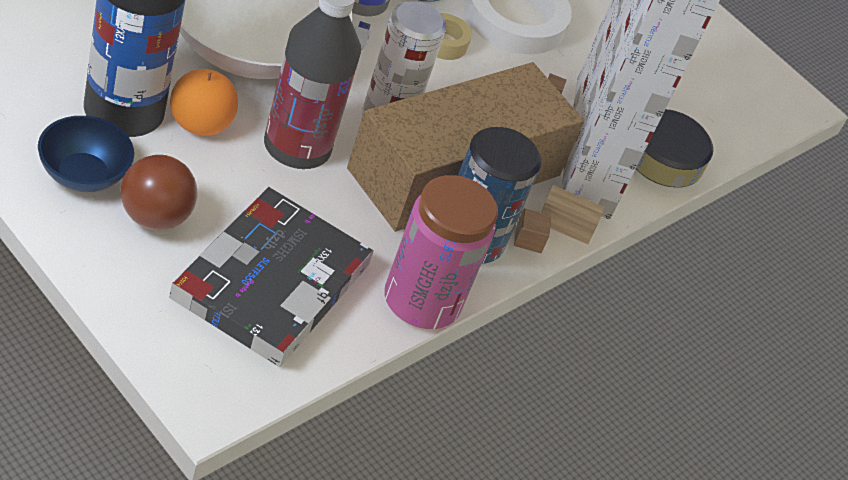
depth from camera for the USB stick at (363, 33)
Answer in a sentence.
Its depth is about 1.6 meters.
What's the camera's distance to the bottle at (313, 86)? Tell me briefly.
Roughly 1.4 meters from the viewpoint.
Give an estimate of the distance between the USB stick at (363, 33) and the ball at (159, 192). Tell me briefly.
About 0.4 meters, straight-line.
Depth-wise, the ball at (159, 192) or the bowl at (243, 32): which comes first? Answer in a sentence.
The ball is nearer.
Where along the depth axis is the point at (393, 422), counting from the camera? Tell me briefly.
Estimated at 2.3 meters.
